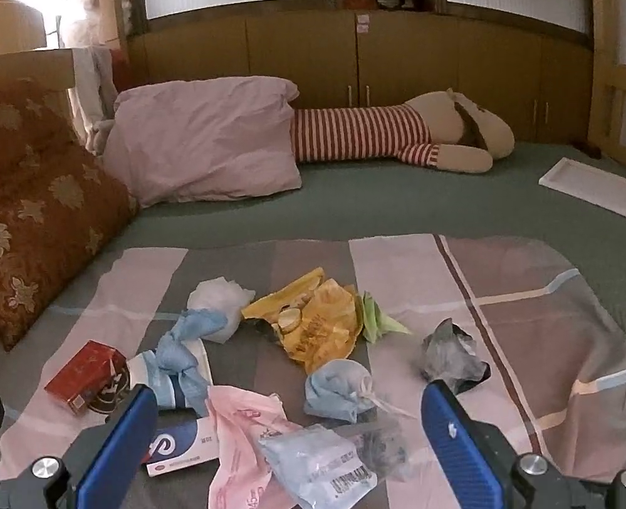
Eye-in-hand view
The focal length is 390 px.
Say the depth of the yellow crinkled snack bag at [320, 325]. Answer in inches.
approximately 16 inches

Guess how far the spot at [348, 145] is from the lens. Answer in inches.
approximately 40 inches

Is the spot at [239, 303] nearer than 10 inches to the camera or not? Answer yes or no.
no

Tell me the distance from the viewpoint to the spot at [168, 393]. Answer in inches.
approximately 13 inches

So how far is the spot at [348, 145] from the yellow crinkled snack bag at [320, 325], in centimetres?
approximately 72 centimetres

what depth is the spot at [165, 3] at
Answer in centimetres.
approximately 117 centimetres

